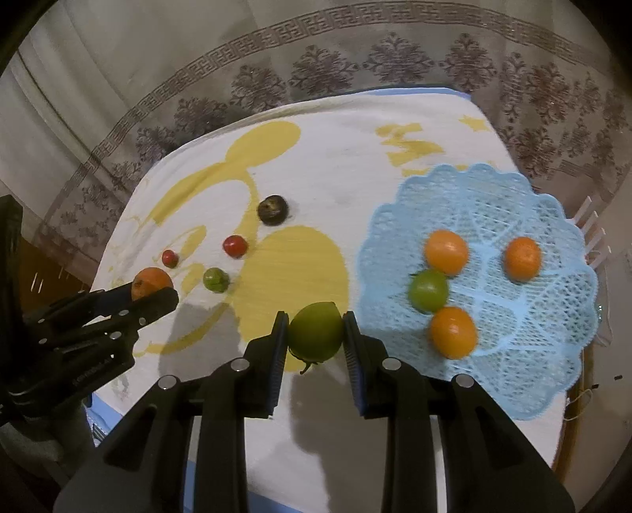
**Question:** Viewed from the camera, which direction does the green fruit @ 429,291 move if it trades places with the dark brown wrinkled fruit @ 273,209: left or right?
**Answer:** Left.

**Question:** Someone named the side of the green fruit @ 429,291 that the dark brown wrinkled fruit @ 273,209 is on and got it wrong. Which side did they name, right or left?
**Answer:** Right.

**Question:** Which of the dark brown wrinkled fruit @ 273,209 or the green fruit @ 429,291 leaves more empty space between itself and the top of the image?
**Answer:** The green fruit.

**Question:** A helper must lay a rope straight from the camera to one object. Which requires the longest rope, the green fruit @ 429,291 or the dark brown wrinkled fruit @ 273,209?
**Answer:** The dark brown wrinkled fruit.

